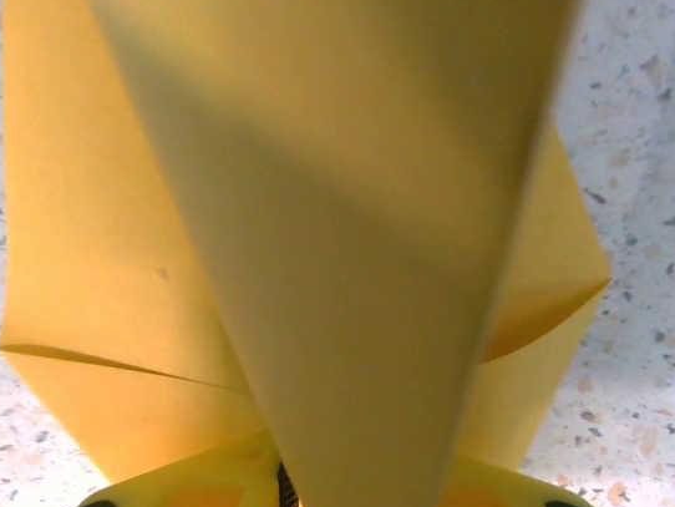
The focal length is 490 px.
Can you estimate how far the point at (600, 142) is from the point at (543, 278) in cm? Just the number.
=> 2.2
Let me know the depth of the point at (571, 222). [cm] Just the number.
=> 7.5
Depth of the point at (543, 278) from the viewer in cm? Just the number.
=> 7.8
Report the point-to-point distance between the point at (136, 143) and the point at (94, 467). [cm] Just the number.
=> 6.8
